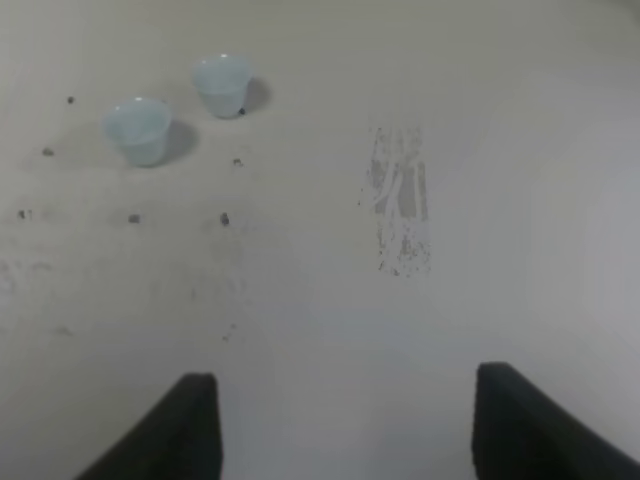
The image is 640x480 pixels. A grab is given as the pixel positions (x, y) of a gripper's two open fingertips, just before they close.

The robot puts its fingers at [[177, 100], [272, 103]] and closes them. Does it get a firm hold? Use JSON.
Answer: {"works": true}

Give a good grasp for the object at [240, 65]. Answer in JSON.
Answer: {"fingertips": [[184, 105], [265, 94]]}

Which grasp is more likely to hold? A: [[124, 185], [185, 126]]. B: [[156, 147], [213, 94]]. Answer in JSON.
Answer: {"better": "A", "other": "blocked"}

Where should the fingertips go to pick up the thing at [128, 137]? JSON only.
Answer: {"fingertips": [[96, 158], [189, 135]]}

